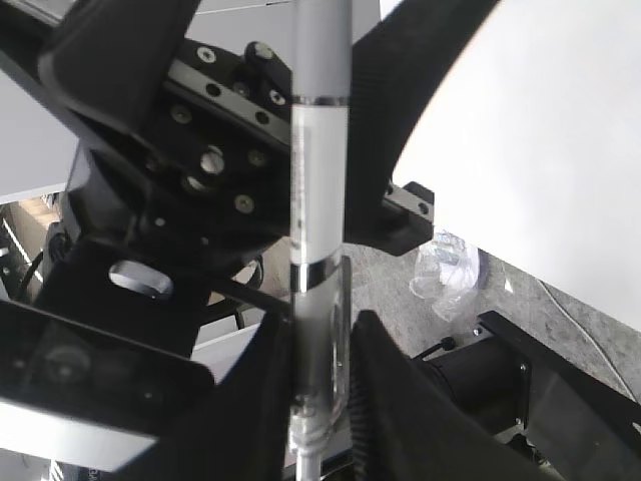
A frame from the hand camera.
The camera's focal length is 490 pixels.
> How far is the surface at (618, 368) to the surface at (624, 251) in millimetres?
476mm
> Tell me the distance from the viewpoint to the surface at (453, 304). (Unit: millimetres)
889mm
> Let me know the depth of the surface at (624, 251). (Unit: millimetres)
328mm
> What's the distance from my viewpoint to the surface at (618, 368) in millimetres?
704mm
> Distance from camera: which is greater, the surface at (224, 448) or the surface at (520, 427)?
the surface at (520, 427)
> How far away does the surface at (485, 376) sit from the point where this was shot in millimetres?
368mm
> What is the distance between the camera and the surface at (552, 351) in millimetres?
376mm
